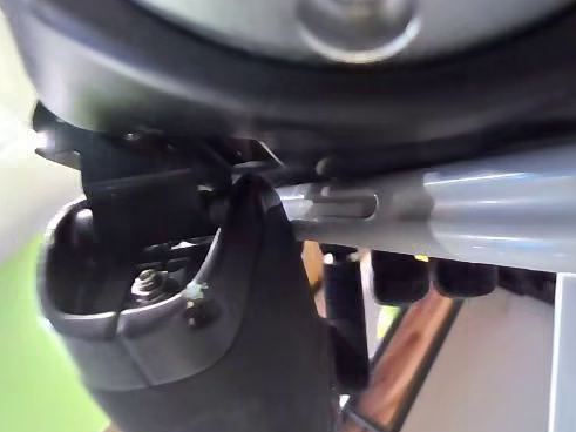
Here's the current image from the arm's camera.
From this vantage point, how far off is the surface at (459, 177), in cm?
6.2 centimeters.
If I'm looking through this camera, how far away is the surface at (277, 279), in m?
0.072 meters.
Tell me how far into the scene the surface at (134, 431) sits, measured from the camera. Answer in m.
0.066 meters.
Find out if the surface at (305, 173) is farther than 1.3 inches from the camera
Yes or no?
Yes.
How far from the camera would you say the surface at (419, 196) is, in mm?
68 millimeters.
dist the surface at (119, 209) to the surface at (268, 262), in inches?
1.2 inches.
